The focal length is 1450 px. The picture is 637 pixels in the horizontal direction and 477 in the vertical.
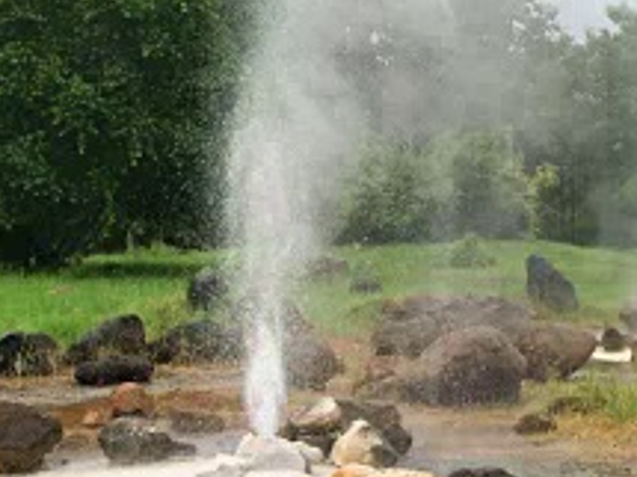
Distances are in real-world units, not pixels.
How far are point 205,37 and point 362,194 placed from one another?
9304mm

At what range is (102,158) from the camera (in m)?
29.2

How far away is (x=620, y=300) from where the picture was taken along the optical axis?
2498 cm

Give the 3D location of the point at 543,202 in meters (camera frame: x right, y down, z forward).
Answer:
(7.50, -1.19, 47.92)

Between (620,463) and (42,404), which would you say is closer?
(620,463)

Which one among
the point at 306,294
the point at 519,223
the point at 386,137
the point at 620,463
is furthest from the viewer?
the point at 519,223

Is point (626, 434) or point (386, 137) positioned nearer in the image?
point (626, 434)

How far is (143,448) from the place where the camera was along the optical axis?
32.8 feet

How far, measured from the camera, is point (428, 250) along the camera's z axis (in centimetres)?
3541

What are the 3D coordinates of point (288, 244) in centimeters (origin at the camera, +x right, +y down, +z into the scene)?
(-54, 10, 2663)

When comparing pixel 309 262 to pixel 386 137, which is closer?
pixel 309 262

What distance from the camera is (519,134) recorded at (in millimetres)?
48062

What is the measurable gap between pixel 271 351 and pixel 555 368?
2.91m

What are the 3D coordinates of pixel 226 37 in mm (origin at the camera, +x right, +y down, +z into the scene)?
(-1881, -4134, 29557)

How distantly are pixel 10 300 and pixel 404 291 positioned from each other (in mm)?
7006

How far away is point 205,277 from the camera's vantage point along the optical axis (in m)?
21.6

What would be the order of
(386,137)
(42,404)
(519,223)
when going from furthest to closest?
(519,223), (386,137), (42,404)

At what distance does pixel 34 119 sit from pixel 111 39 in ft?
7.48

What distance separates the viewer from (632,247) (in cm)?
4376

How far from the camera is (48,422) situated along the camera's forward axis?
1013cm

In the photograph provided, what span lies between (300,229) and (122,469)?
22211mm

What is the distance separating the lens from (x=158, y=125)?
29.4 metres

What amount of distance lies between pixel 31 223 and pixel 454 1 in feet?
49.8
